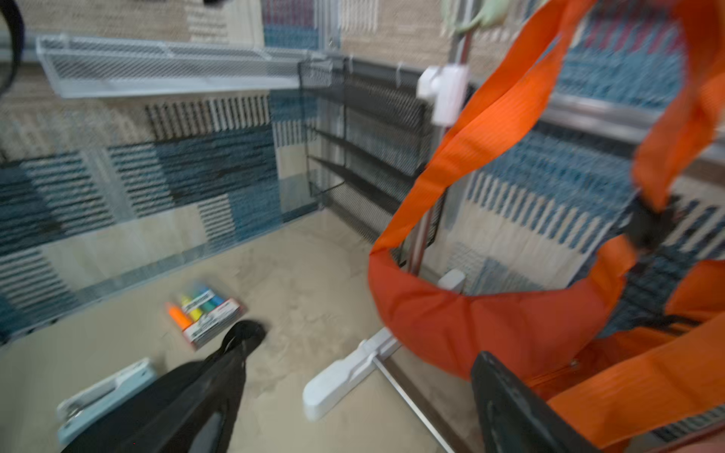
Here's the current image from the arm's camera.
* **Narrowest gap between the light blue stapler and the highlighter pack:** 2.2 inches
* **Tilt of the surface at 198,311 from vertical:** 89 degrees
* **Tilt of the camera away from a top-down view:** 55 degrees
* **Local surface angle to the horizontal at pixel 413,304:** 45 degrees
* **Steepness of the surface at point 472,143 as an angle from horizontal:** 79 degrees
